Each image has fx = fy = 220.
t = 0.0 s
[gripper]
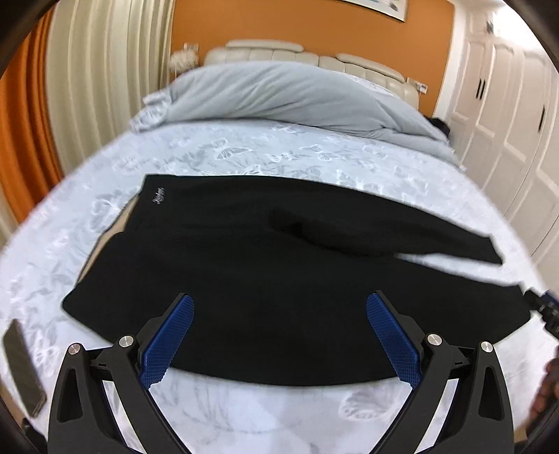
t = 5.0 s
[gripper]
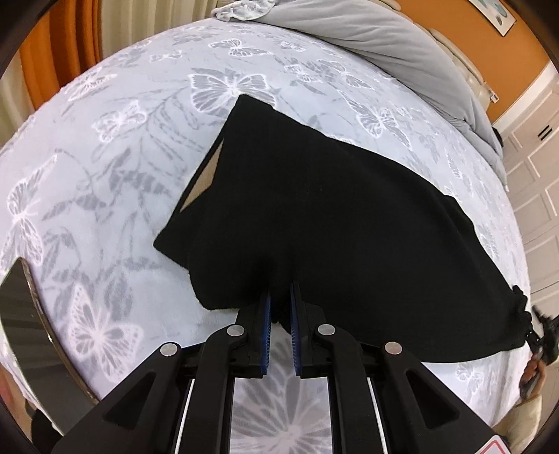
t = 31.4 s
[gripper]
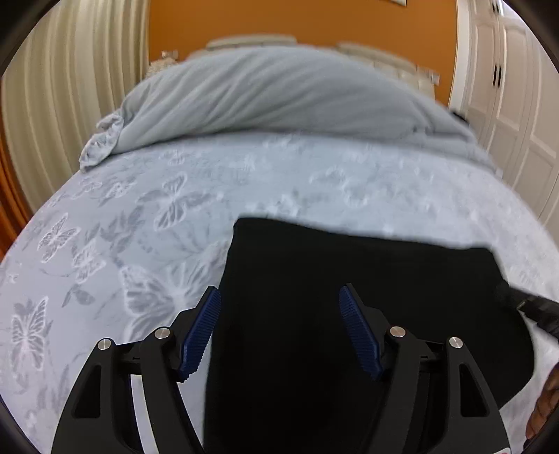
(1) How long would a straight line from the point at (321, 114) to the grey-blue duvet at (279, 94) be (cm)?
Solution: roughly 12.9 cm
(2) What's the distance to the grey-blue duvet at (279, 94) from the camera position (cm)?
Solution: roughly 48.1 cm
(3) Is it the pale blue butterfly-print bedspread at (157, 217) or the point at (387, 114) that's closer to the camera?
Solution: the pale blue butterfly-print bedspread at (157, 217)
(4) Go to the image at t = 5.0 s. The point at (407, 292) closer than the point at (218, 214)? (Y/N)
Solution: N
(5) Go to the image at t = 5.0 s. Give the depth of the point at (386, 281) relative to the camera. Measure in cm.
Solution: roughly 17.9 cm
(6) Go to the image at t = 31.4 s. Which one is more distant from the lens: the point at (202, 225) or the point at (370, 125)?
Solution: the point at (370, 125)
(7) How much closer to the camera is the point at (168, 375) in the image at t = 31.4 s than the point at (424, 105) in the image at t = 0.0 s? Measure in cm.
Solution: 156.9 cm
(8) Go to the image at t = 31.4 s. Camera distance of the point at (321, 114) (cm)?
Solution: roughly 52.7 cm
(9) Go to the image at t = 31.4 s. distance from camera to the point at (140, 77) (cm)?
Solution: roughly 123.8 cm
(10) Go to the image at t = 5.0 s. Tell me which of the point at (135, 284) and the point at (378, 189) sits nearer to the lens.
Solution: the point at (135, 284)
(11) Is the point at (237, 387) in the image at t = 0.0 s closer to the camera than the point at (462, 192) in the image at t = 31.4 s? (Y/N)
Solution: Y
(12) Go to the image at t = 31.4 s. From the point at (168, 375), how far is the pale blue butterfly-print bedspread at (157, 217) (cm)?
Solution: roughly 29.2 cm
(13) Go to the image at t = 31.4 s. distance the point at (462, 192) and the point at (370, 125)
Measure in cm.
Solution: roughly 33.0 cm
